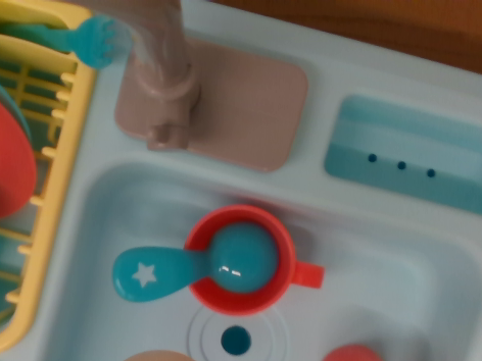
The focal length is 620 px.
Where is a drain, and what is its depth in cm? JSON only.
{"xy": [236, 340], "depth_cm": 37.1}
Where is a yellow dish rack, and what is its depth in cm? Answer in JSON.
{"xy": [49, 204], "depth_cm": 30.5}
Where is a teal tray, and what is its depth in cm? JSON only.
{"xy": [401, 152], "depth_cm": 34.0}
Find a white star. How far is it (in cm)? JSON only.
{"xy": [141, 273], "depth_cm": 31.1}
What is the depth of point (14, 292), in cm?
31.3
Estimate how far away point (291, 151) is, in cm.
30.2
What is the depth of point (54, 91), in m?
0.35
